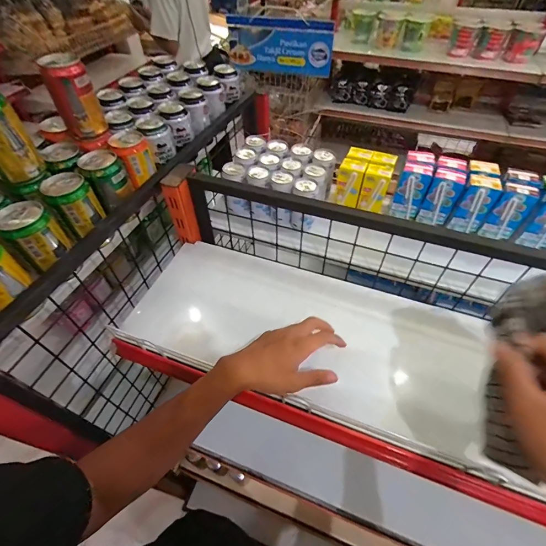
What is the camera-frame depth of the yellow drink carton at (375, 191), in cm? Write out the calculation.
Edge pixels: (380, 165), (369, 211)
Actual size across the view ~ 10.0 cm
Apparent size = sqrt((380 - 369)**2 + (211 - 165)**2) = 47 px
Focal length ~ 310 px
Depth = focal length * actual size / apparent size = 310 * 10.0 / 47 = 66.0 cm
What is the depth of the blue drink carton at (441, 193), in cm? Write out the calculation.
Edge pixels: (454, 171), (430, 225)
Actual size across the view ~ 11.5 cm
Apparent size = sqrt((454 - 430)**2 + (225 - 171)**2) = 59 px
Depth = focal length * actual size / apparent size = 310 * 11.5 / 59 = 60.4 cm
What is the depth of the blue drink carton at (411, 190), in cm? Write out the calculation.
Edge pixels: (420, 164), (402, 218)
Actual size across the view ~ 11.4 cm
Apparent size = sqrt((420 - 402)**2 + (218 - 164)**2) = 57 px
Depth = focal length * actual size / apparent size = 310 * 11.4 / 57 = 62.0 cm
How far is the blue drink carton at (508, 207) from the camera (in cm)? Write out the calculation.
Edge pixels: (526, 185), (494, 239)
Actual size across the view ~ 11.7 cm
Apparent size = sqrt((526 - 494)**2 + (239 - 185)**2) = 63 px
Depth = focal length * actual size / apparent size = 310 * 11.7 / 63 = 57.6 cm
